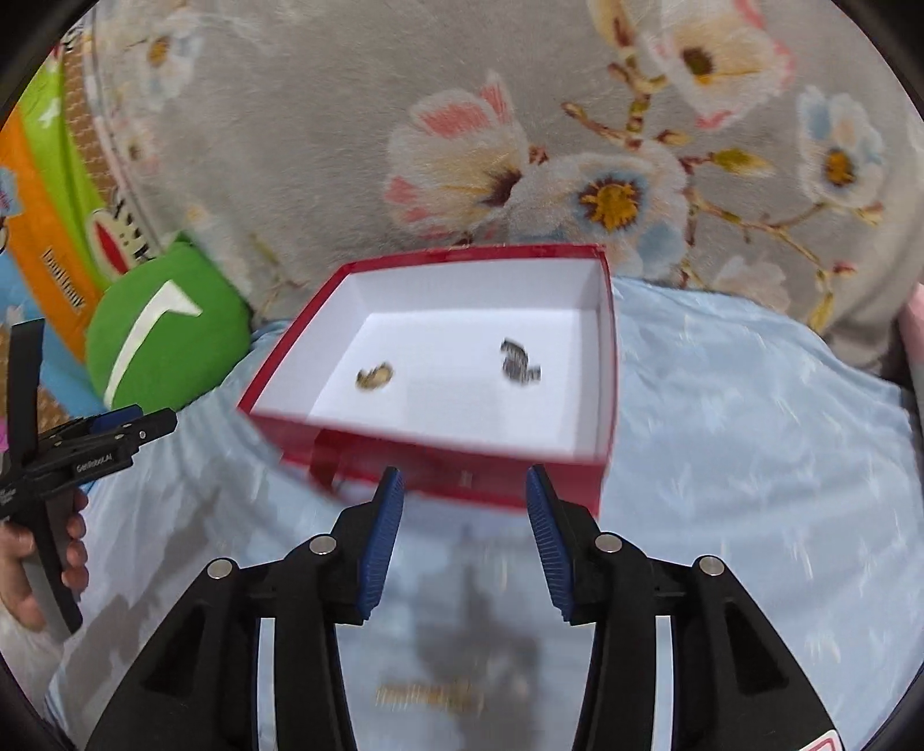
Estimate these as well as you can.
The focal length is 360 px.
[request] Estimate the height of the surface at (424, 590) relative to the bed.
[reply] 0mm
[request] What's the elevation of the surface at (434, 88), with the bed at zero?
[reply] 309mm
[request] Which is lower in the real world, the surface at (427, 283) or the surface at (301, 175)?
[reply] the surface at (427, 283)
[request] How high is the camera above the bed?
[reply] 255mm
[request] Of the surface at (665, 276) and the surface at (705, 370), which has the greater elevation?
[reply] the surface at (665, 276)
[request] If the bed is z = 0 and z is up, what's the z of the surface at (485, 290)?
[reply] 67mm
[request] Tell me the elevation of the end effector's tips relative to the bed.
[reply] 144mm
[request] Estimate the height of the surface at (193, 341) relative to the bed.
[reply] 80mm
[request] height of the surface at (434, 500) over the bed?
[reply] 0mm
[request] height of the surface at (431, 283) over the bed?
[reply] 80mm
